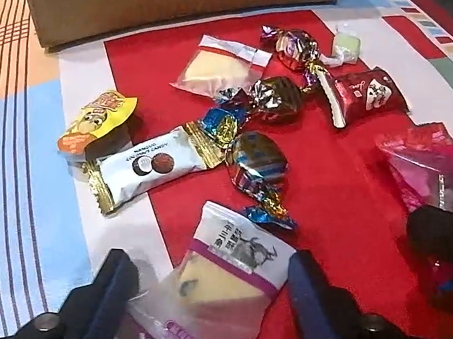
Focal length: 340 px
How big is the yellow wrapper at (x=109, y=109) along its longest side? 0.037 metres
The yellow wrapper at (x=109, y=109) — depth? 0.143 metres
